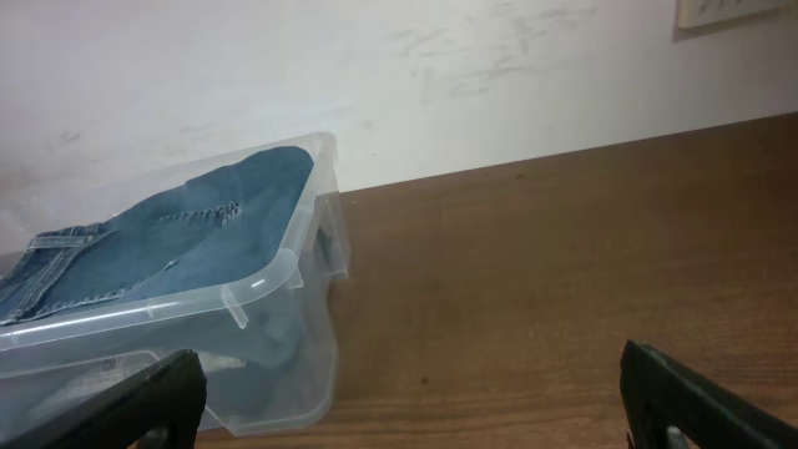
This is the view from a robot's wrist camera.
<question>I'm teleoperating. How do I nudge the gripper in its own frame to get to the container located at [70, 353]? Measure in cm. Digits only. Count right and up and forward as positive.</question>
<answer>[-19.2, -9.7, 10.9]</answer>
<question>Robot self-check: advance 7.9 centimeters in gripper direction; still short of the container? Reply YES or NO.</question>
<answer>YES</answer>
